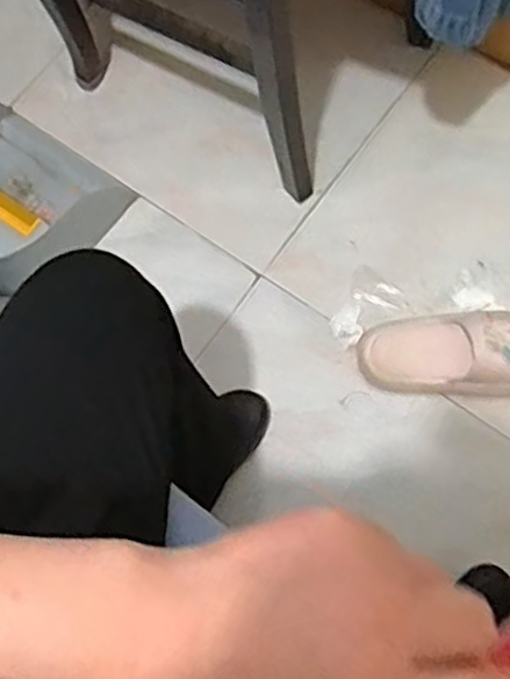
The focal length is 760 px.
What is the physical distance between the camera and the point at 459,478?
3.094 ft

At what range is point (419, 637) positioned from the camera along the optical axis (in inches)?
9.57

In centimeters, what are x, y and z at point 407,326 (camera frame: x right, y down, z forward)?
(20.3, -1.8, 100.9)

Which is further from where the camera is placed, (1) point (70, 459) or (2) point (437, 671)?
(1) point (70, 459)

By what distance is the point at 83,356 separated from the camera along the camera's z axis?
1.874 ft

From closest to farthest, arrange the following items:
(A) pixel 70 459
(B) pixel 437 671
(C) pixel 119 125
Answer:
1. (B) pixel 437 671
2. (A) pixel 70 459
3. (C) pixel 119 125

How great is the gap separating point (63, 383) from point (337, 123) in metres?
0.765

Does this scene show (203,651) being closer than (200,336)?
Yes

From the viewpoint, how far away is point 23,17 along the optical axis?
4.057 feet

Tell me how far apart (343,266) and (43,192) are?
48.8 cm

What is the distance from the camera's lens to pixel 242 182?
45.83 inches

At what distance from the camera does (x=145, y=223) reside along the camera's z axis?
3.713 ft

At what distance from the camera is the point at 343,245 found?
110.3 cm

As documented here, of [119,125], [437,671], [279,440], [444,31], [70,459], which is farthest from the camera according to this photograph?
[119,125]

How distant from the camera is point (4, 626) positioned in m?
0.252

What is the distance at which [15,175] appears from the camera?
1199mm

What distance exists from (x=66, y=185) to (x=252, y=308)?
38.0 centimetres

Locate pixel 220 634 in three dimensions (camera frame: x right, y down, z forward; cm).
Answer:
(-1.1, 9.5, 25.0)

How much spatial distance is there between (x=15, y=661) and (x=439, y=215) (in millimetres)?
981

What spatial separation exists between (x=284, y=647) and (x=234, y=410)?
0.753m

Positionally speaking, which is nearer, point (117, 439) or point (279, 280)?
point (117, 439)

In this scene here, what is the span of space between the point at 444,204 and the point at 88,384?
2.388ft

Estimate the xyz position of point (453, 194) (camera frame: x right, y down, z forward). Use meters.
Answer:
(0.298, -0.218, 1.128)
